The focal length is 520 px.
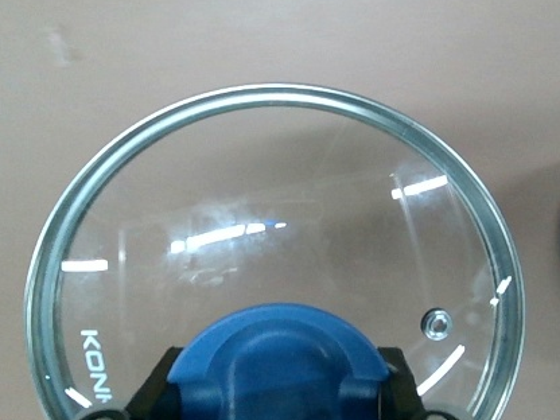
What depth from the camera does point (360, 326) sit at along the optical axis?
0.363 metres

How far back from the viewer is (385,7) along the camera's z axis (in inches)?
14.74

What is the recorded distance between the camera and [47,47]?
1.348 feet

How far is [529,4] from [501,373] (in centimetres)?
29.1

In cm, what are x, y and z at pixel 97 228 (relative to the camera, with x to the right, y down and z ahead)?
(-11.7, 1.1, 34.8)

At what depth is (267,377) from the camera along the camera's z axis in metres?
0.140

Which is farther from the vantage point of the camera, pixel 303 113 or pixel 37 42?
pixel 37 42

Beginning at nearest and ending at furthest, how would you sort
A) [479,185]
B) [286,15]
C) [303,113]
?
[479,185] → [303,113] → [286,15]

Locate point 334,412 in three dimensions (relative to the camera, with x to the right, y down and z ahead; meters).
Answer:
(0.015, 0.053, 0.140)

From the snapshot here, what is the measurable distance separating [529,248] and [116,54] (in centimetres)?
36.4

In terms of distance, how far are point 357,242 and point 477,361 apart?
17.4cm

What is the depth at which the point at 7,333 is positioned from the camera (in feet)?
1.601

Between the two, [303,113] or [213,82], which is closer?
[303,113]

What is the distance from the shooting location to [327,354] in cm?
14.1

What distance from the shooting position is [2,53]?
416mm

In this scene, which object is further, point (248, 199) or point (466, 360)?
point (248, 199)

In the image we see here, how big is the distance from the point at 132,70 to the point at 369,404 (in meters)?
0.344

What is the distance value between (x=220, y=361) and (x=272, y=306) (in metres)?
0.020

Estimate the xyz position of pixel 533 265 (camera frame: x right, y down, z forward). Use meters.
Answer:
(0.209, 0.046, 0.418)

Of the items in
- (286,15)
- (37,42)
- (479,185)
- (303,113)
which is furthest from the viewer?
(37,42)

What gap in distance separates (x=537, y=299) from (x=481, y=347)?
27.4cm

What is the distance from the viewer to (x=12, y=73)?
42.0 centimetres

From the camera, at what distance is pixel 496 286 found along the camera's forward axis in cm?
18.5
